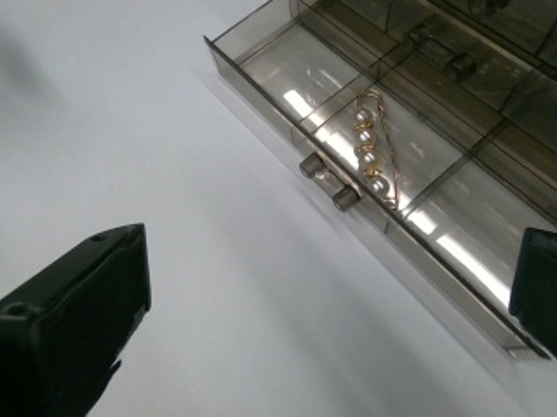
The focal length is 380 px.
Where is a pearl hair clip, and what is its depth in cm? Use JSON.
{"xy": [371, 160], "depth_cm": 20.8}
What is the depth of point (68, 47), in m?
0.28
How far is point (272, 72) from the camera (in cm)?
24.2
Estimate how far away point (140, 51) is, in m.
0.27
